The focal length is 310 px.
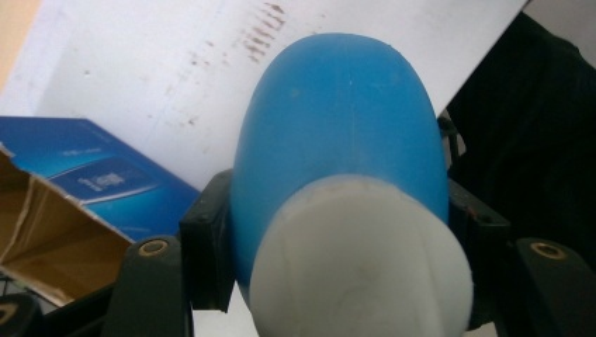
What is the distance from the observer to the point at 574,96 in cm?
42.3

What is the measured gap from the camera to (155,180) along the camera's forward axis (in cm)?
37.6

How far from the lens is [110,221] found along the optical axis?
0.865 ft

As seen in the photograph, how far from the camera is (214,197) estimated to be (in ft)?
0.284

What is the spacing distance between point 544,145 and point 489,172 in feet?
0.262

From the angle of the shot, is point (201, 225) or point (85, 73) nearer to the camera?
point (201, 225)

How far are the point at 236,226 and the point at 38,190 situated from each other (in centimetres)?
29.2

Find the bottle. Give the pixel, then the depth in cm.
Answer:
(336,141), 6.9 cm

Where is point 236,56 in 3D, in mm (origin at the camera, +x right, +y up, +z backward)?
(-76, 142, -388)

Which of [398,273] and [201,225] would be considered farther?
[201,225]

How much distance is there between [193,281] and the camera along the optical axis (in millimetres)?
76

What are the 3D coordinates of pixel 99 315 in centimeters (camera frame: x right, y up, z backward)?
(-4.3, -3.2, -6.6)

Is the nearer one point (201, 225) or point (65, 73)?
point (201, 225)

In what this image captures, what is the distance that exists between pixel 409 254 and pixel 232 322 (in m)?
0.472

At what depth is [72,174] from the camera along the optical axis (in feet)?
0.948

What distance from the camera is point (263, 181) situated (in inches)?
2.89

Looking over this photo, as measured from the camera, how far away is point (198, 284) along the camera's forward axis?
0.076 metres

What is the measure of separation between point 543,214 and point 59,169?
0.582 meters
